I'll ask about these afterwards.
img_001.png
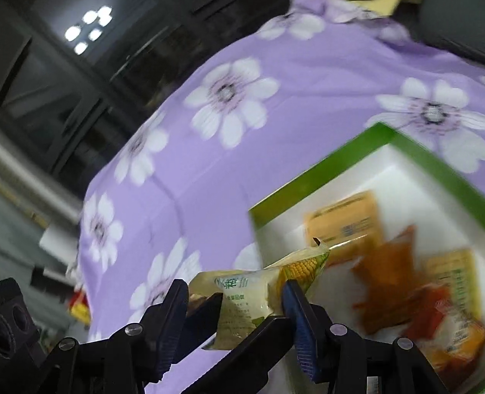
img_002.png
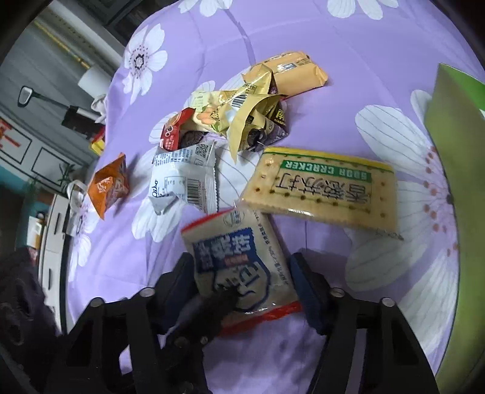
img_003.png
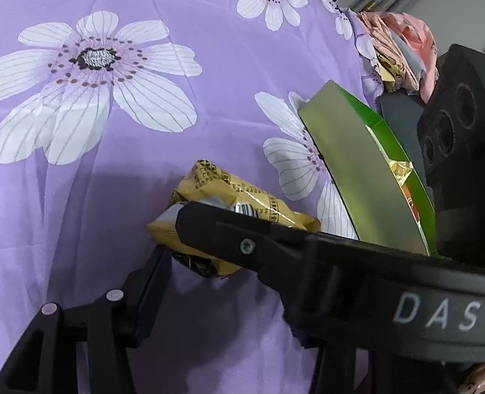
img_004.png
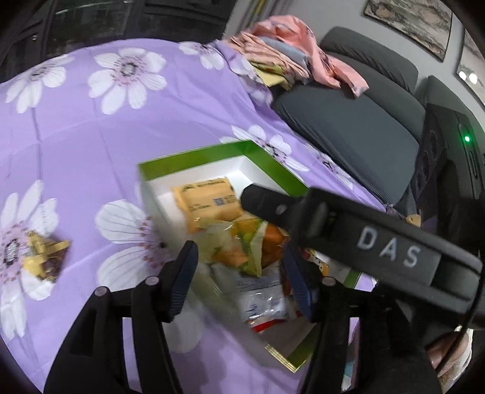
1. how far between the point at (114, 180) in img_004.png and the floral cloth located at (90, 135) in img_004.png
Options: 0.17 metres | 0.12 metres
0.17 metres
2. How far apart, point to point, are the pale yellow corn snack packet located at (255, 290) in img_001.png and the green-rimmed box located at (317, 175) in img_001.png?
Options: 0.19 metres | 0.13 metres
0.19 metres
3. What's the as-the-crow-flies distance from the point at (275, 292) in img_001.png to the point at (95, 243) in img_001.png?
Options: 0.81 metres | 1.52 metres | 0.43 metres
0.81 metres
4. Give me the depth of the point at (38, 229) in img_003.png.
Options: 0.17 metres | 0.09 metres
0.09 metres
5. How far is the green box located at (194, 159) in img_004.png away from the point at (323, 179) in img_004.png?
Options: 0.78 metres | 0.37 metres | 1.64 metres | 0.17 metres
0.37 metres
